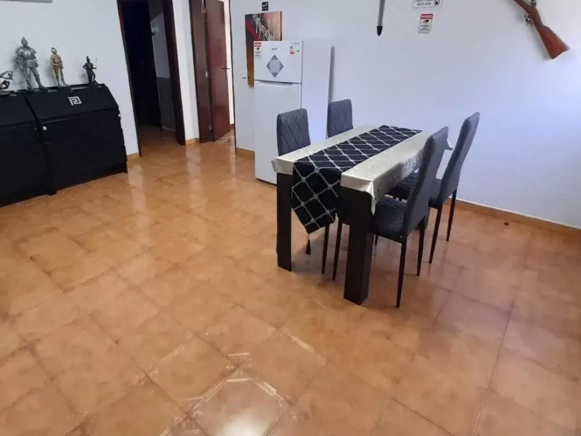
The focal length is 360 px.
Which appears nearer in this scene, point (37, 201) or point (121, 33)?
point (37, 201)

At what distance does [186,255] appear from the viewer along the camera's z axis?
2.56m

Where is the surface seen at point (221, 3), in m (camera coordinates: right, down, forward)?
(-0.98, -3.01, 4.68)

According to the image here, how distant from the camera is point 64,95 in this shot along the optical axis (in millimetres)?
3338

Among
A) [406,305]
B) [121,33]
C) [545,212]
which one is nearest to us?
[406,305]

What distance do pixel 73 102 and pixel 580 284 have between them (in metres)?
4.35

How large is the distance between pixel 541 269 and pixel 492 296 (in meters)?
0.55

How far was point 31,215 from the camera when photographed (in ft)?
9.88

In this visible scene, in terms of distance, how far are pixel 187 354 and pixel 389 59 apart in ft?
9.30

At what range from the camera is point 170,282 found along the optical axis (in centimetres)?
229

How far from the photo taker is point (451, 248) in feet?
9.10

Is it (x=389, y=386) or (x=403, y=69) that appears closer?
(x=389, y=386)

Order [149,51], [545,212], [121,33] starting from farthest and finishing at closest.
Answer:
1. [149,51]
2. [121,33]
3. [545,212]

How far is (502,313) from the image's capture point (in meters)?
2.20

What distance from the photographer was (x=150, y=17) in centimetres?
491

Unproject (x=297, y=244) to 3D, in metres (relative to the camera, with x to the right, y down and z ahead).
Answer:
(0.03, 0.18, 2.73)

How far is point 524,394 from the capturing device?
1760mm

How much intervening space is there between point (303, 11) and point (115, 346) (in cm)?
334

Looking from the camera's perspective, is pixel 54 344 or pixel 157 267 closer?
pixel 54 344

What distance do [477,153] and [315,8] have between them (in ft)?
6.58

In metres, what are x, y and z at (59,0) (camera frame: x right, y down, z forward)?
(-2.38, -2.23, 3.27)

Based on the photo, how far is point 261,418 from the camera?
5.11ft

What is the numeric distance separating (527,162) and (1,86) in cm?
456
